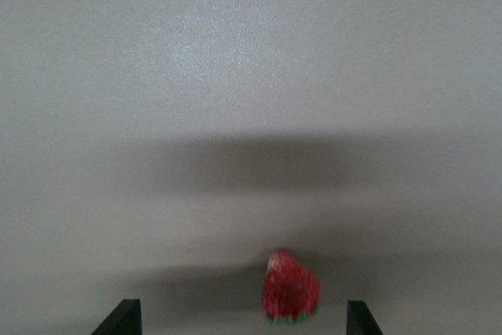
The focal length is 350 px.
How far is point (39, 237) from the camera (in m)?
0.186
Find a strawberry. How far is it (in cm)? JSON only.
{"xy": [291, 289], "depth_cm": 17.6}
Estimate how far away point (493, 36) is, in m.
0.172
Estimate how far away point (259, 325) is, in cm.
19.9
